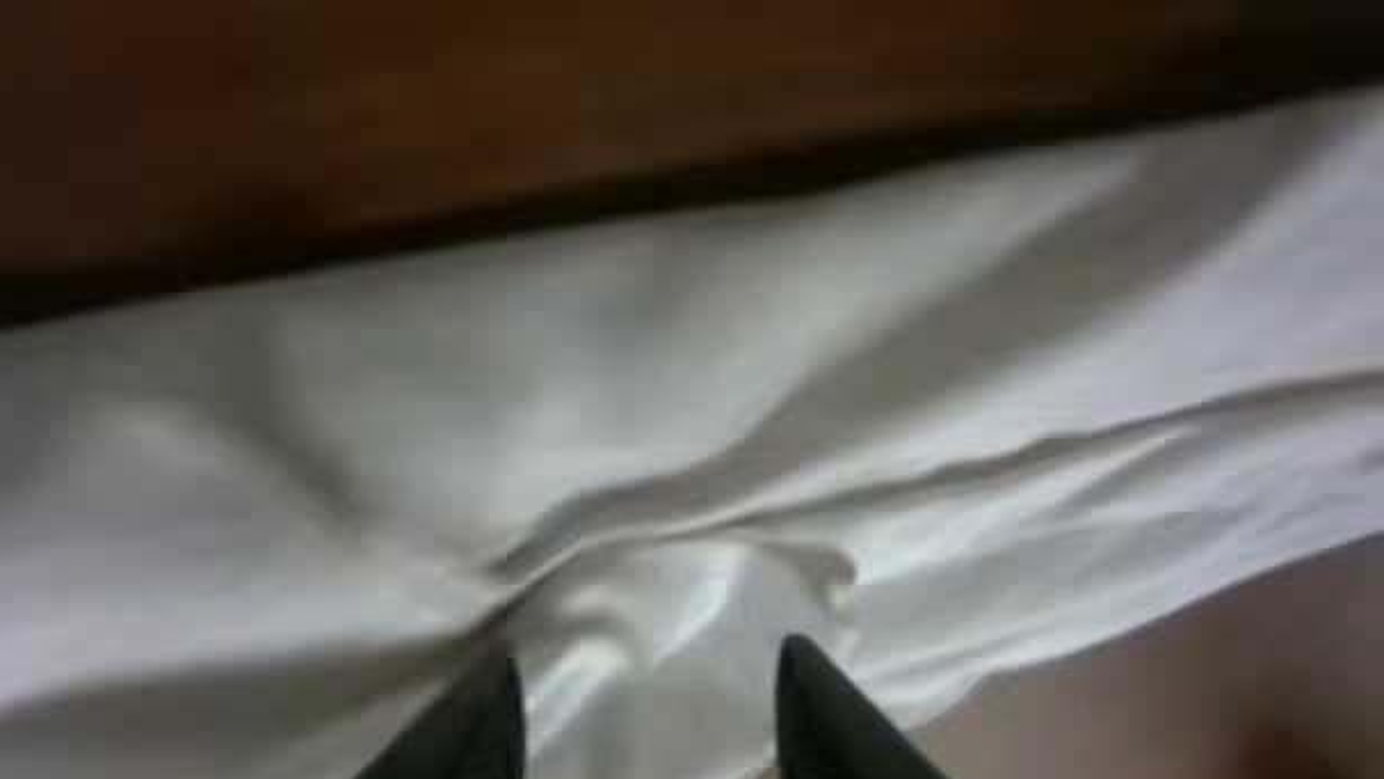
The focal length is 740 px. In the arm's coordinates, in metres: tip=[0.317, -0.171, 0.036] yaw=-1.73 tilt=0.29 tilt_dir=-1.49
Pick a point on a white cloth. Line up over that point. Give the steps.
White cloth: pixel (923, 414)
Where the gripper would land: (580, 499)
Gap right in the image ≈ 0.070 m
Gap up in the image ≈ 0.010 m
Image right, in the arm's axes = (cos(yaw), sin(yaw)) = (cos(-1.73), sin(-1.73)) = (-0.159, -0.987)
Image up, in the arm's axes = (-sin(yaw), cos(yaw)) = (0.987, -0.159)
Move = gap right × image right + gap up × image up = 0.070 × (-0.159, -0.987) + 0.010 × (0.987, -0.159) = (-0.001, -0.071) m
Target = tip + move = (0.317, -0.171) + (-0.001, -0.071) = (0.316, -0.242) m
Length of the move = √((-0.001)² + (-0.071)²) = 0.071 m
Lined up already (within 0.02 m)? 0.071 ≥ 0.02, so no
